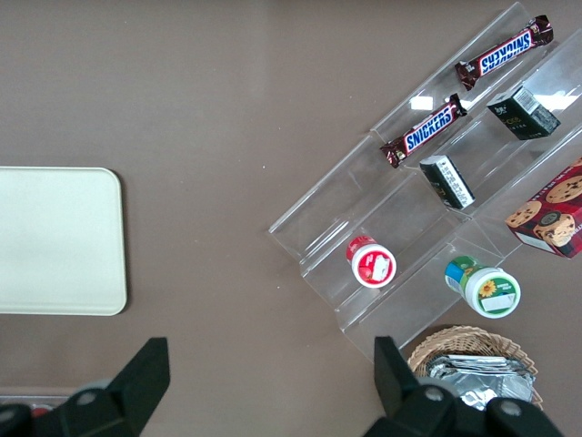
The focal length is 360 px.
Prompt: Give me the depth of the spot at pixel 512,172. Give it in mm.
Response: That's 575mm.

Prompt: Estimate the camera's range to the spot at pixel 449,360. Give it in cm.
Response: Maybe 59.4cm.

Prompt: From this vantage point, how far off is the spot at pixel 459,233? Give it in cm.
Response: Roughly 50.7cm.

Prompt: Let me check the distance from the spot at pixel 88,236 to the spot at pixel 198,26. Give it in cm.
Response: Close to 39.1cm.

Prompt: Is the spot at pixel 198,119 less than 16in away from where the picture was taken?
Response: No.

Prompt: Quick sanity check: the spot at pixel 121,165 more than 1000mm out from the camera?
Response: No.

